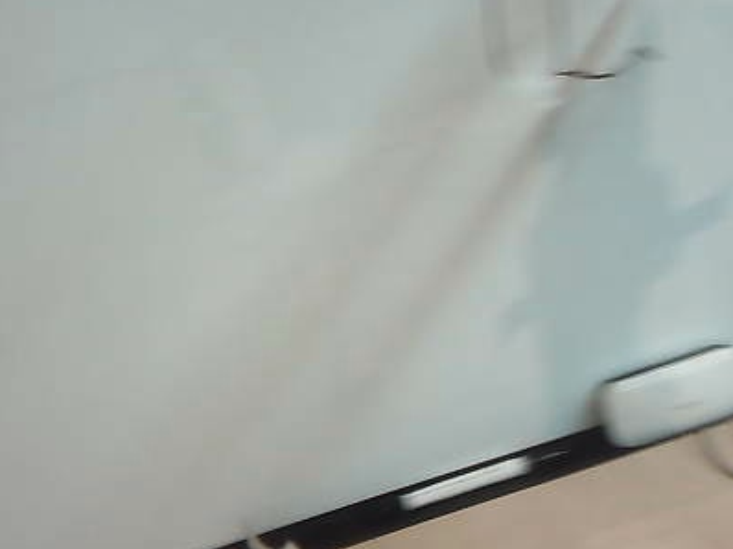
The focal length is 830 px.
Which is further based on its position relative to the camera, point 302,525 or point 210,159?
point 302,525

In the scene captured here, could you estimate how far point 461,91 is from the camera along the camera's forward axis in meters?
0.593

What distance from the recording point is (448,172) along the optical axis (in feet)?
2.020

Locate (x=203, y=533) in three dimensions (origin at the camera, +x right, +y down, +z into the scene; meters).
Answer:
(-0.135, 0.214, 0.703)

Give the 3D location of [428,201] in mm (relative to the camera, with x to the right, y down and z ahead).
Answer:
(46, -54, 622)

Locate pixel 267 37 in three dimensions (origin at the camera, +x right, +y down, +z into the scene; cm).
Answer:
(-6.5, -15.6, 55.3)

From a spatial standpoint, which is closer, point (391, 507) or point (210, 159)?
point (210, 159)

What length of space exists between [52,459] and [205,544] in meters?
0.146

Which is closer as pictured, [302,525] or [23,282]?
[23,282]

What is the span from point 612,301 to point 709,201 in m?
0.111

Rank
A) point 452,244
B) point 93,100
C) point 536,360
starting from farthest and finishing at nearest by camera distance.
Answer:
1. point 536,360
2. point 452,244
3. point 93,100

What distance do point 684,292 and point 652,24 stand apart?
0.745 ft

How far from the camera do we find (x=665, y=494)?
61.88 inches

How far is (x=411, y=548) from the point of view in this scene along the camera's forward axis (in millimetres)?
1613

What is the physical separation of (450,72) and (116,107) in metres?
0.227

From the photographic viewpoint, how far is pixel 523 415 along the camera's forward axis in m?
0.717

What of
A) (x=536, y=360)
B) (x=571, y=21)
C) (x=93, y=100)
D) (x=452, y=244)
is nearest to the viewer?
(x=93, y=100)

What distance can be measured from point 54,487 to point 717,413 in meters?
0.549

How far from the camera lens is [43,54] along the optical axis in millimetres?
531

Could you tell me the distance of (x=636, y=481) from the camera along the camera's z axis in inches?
63.79

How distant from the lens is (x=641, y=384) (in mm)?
703

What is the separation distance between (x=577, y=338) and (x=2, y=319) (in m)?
0.443

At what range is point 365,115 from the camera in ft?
1.925
